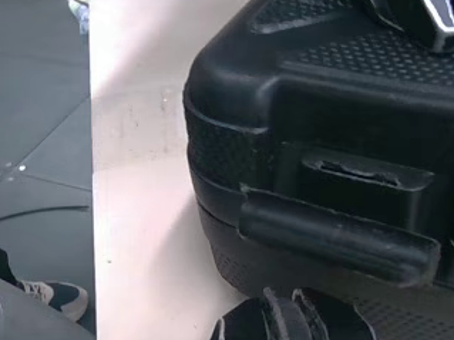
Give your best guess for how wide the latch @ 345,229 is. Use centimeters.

1.7 centimeters

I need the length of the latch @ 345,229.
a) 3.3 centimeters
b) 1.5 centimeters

a

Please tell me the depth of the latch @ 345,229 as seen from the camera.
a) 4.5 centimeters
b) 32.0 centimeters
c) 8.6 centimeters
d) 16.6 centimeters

c

